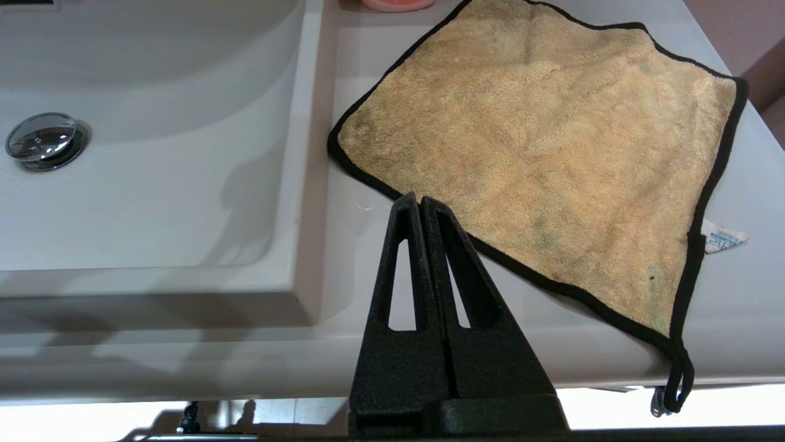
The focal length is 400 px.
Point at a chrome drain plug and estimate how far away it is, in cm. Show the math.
Pixel: (47, 139)
Edge pixels: (26, 167), (66, 114)
Size in the image = sqrt((66 - 26)^2 + (167 - 114)^2) = 66 px
Real size: about 6.5 cm
Distance = focal length * real size / size in the image = 400 * 6.5 / 66 = 39.4 cm
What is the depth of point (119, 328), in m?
0.258
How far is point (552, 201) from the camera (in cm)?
29.8
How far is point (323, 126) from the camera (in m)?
0.322
